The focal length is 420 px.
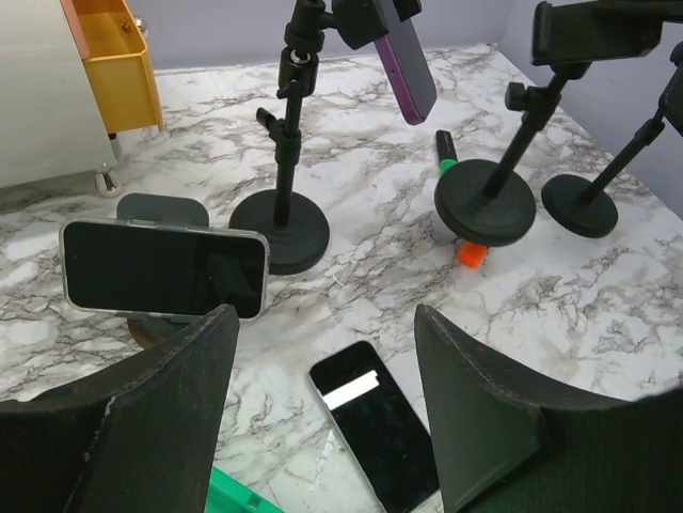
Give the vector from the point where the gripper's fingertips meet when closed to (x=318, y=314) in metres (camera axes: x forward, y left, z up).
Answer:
(0.281, 0.020, -0.035)

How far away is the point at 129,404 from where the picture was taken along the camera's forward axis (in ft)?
0.243

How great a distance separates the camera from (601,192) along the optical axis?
617 millimetres

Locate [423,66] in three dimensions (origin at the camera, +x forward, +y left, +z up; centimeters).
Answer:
(27.5, -5.2, 12.9)

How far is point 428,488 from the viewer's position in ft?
1.148

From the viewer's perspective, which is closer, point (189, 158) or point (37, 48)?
point (37, 48)

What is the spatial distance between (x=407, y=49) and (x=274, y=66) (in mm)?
479

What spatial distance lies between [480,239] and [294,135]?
22.0 centimetres

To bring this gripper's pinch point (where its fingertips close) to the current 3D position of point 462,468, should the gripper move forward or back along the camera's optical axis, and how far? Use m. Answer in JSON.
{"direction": "back", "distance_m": 0.059}

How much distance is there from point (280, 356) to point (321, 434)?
0.081 meters

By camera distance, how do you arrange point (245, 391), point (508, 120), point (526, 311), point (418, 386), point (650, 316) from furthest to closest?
1. point (508, 120)
2. point (650, 316)
3. point (526, 311)
4. point (418, 386)
5. point (245, 391)

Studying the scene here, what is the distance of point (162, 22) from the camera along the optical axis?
0.565 metres

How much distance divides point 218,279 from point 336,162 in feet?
0.963

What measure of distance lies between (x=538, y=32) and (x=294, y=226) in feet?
0.946

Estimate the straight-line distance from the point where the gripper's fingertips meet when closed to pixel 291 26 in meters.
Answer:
0.210

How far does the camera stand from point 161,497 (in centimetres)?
8.7

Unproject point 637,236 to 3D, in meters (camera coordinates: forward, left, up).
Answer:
(0.606, -0.428, 0.037)

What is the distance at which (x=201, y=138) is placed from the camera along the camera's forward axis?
21.32 inches

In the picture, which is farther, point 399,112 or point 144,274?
point 399,112

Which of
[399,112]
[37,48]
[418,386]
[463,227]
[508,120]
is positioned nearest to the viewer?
[37,48]

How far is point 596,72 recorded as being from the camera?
73.3 centimetres

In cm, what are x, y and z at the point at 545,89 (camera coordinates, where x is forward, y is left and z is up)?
(34.0, -16.5, 14.1)

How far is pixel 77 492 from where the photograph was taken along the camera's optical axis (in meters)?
0.063

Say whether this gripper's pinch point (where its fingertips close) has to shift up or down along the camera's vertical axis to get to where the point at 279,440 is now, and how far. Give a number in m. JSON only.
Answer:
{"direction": "down", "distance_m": 0.133}

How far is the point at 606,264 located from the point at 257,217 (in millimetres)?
462

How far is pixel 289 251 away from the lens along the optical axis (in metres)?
0.449

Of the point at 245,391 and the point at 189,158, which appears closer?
the point at 245,391
